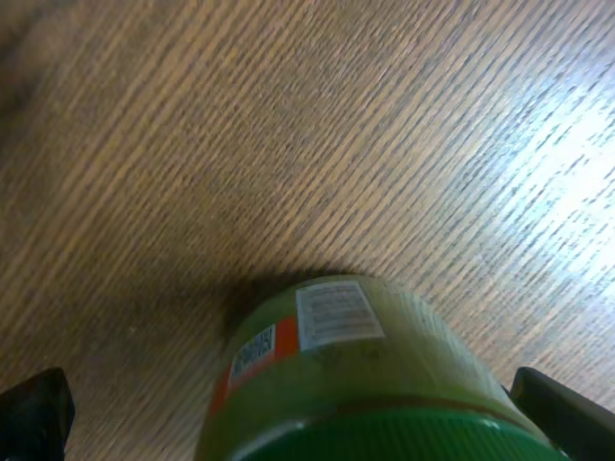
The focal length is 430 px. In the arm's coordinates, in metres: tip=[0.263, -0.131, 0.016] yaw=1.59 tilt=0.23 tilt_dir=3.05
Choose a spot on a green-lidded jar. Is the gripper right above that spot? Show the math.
Green-lidded jar: at (354, 390)
Spot straight below the gripper: (288, 338)
Gap right in the picture ≈ 0.009 m
Gap up in the picture ≈ 0.016 m, after correcting for the viewing angle (in raw pixels, the point is below the landing spot)
Picture right, in the arm's axes = (cos(yaw), sin(yaw)) = (cos(1.59), sin(1.59)) = (-0.019, 1.000)
Picture up, in the arm's axes = (-sin(yaw), cos(yaw)) = (-1.000, -0.019)
Move = gap right × picture right + gap up × picture up = 0.009 × (-0.019, 1.000) + 0.016 × (-1.000, -0.019) = (-0.016, 0.009) m
Goal = tip + move = (0.263, -0.131) + (-0.016, 0.009) = (0.247, -0.122) m
Distance to move = √((-0.016)² + 0.009²) = 0.018 m
Lined up (within 0.02 m)? 0.018 < 0.02, so yes
